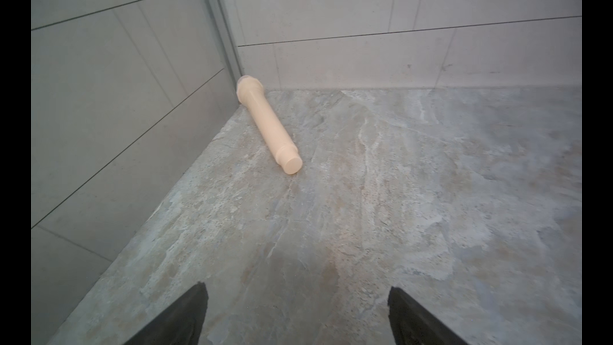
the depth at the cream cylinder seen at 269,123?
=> 27.7 centimeters.
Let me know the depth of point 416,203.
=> 19.6 centimeters.
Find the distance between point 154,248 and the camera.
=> 20.7 centimeters.
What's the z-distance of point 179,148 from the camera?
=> 33.6 centimeters.
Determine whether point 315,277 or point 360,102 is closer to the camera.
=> Point 315,277.
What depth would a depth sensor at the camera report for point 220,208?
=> 22.9 centimeters.
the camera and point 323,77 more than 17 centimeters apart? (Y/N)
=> Y.
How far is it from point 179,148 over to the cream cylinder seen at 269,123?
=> 17.7 centimeters.
